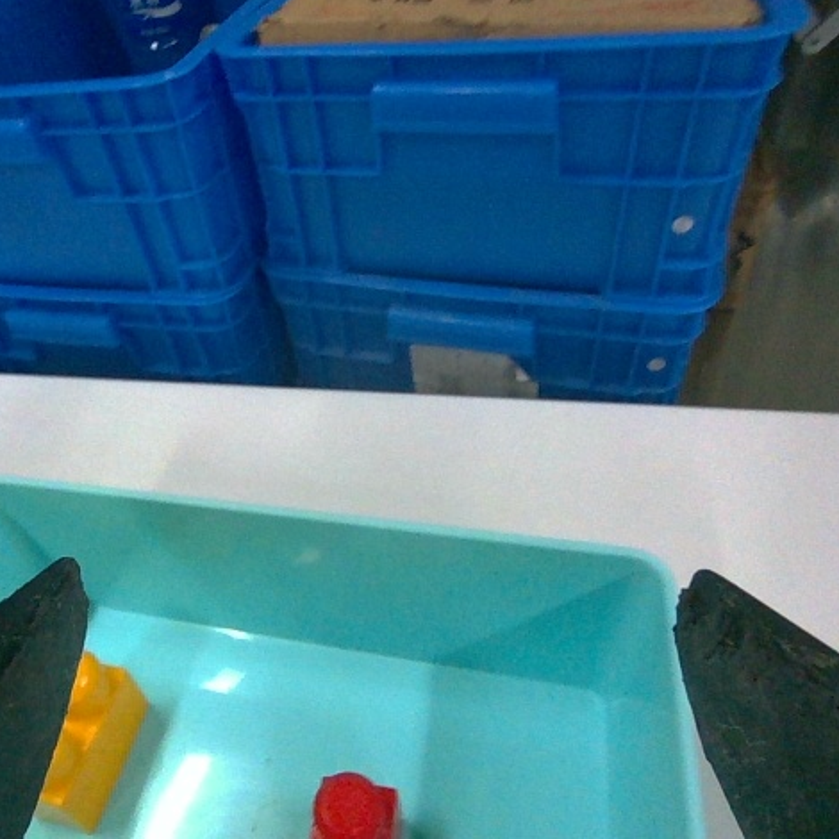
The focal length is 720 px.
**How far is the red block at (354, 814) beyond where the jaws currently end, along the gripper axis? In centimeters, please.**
Approx. 7.7 centimeters.

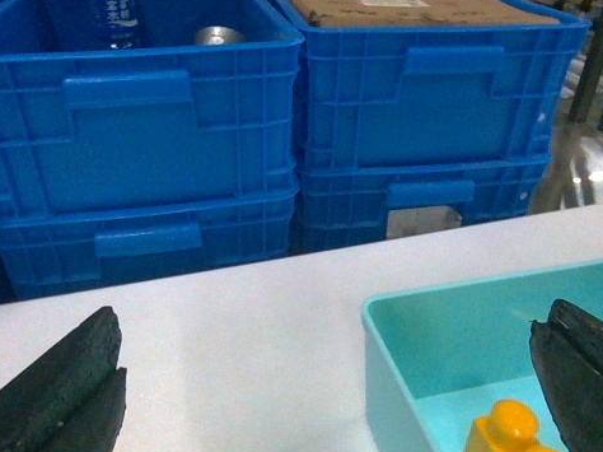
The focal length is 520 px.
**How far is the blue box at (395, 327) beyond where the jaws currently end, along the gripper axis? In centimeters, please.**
Approx. 17.1 centimeters.

